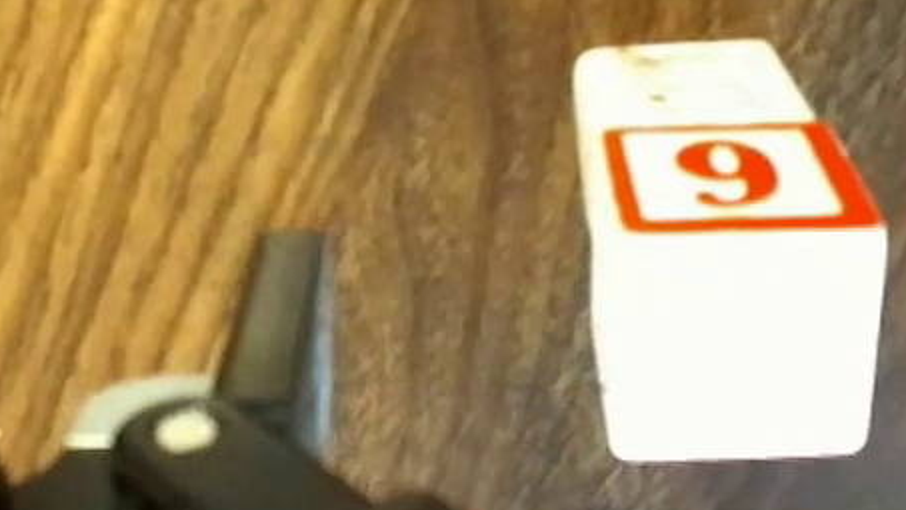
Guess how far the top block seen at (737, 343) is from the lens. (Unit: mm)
167 mm
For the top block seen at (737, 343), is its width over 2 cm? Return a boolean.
True
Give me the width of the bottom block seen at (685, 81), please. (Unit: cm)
3.3 cm
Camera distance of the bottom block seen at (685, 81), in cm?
20.1 cm
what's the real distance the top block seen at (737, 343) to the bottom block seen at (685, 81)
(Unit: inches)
1.8 in
